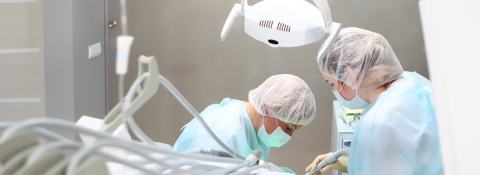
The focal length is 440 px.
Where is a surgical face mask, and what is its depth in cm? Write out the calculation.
Position in the image: (351, 103)
Edge pixels: (331, 91), (366, 106)
Apparent span = √((366 − 331)² + (106 − 91)²) = 38 px
Actual span ≈ 13.8 cm
Distance from the camera = focal length × actual span / apparent span = 440 × 13.8 / 38 = 159.8 cm
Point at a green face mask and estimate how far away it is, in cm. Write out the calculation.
Position in the image: (273, 137)
Edge pixels: (257, 133), (289, 140)
Apparent span = √((289 − 257)² + (140 − 133)²) = 33 px
Actual span ≈ 12.4 cm
Distance from the camera = focal length × actual span / apparent span = 440 × 12.4 / 33 = 165.3 cm
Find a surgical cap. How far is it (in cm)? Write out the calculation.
Position in the image: (361, 60)
Edge pixels: (317, 59), (402, 68)
Apparent span = √((402 − 317)² + (68 − 59)²) = 85 px
Actual span ≈ 28.7 cm
Distance from the camera = focal length × actual span / apparent span = 440 × 28.7 / 85 = 148.6 cm
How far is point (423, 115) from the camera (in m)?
1.37
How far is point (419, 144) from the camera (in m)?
1.34
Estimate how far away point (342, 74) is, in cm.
150.9
